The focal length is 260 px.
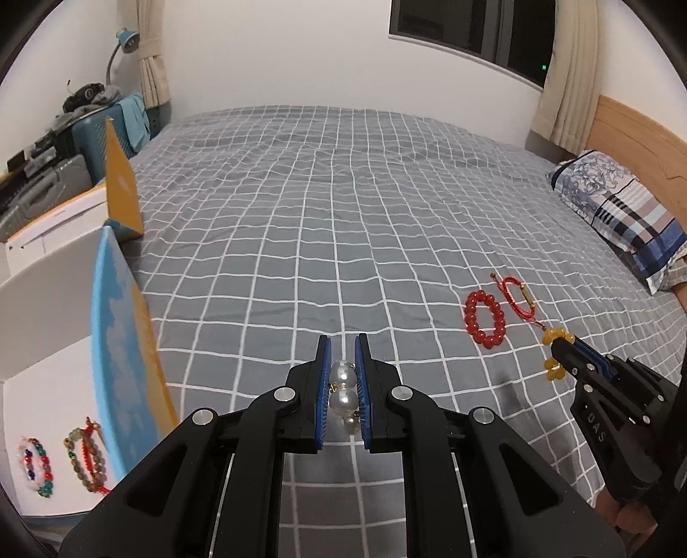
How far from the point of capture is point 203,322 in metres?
0.242

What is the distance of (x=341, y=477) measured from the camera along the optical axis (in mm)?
161

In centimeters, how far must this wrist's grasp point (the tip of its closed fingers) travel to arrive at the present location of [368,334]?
13.0

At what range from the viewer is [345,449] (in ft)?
0.586

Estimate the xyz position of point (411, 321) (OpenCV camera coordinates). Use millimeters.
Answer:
(73, 42, 270)

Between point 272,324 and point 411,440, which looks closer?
point 411,440

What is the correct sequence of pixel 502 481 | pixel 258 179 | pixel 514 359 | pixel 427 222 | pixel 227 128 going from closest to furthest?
pixel 502 481 < pixel 514 359 < pixel 427 222 < pixel 258 179 < pixel 227 128

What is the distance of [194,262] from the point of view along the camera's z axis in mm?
310

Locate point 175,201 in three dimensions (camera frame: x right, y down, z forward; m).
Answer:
(-0.339, -0.164, 0.442)

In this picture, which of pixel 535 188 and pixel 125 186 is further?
pixel 535 188

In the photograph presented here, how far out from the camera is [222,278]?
0.291 meters

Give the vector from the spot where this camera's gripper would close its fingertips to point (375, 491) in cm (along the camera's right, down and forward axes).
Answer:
(2.6, 12.4, 2.2)

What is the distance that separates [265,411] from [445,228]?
438mm

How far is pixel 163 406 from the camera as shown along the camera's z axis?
156 millimetres

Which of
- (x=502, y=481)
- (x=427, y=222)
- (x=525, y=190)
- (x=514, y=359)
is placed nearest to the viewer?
(x=502, y=481)

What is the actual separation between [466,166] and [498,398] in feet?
2.543

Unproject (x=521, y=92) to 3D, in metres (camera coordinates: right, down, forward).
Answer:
(0.839, -0.888, 0.776)

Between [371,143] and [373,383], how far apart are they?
82.4 centimetres

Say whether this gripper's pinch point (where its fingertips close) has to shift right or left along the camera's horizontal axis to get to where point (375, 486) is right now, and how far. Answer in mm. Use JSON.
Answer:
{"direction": "right", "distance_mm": 26}

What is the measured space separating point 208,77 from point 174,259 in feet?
3.288

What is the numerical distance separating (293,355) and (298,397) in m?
0.164

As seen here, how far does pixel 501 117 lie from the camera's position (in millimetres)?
890

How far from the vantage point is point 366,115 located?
0.873m

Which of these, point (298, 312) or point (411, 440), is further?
point (298, 312)

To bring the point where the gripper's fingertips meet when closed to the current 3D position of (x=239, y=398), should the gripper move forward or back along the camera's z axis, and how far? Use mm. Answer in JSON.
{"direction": "forward", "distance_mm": 63}

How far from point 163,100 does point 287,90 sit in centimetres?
55.1

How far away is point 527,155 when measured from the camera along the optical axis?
0.887m
